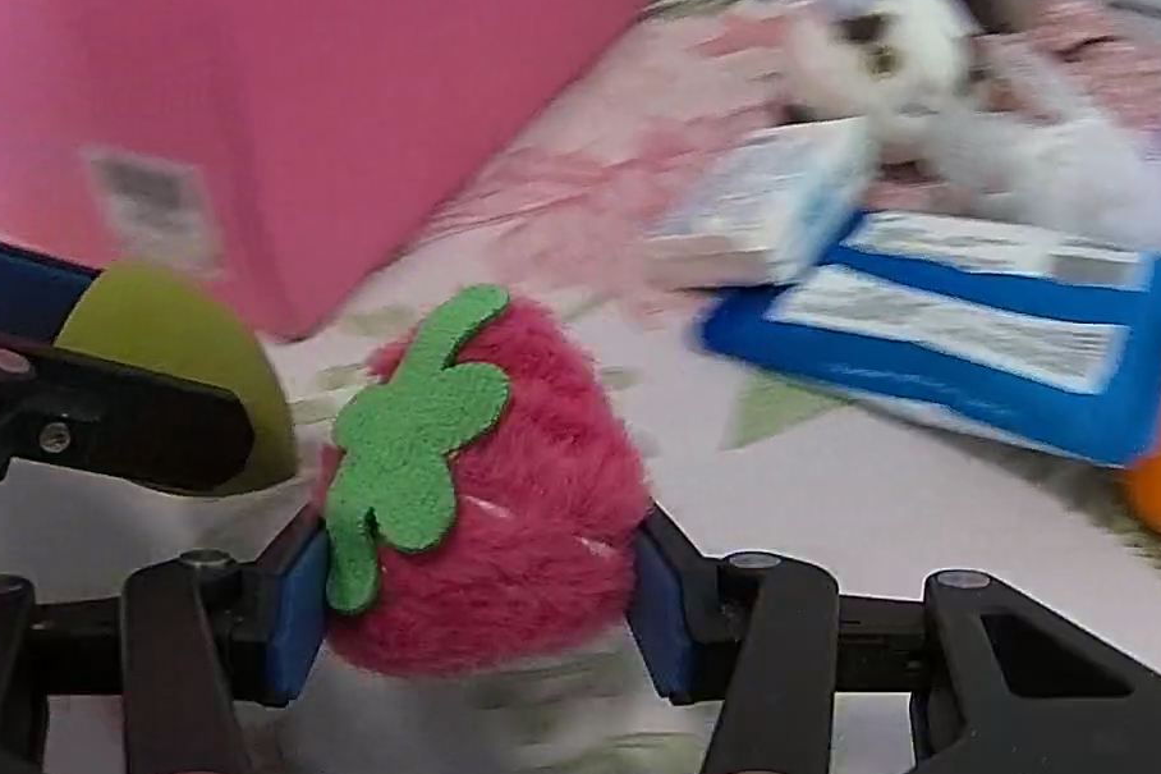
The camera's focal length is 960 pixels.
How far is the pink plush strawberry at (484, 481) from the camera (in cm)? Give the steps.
Physical span ≈ 4.3 cm
Edge pixels: (326, 489), (644, 473)
Span in the image = √((644 − 326)² + (489 − 473)²) = 318 px
Distance = focal length × physical span ÷ span in the image = 960 × 4.3 ÷ 318 = 13.0 cm
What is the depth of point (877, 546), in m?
0.196
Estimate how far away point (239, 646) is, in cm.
9.2
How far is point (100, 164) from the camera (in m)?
0.270
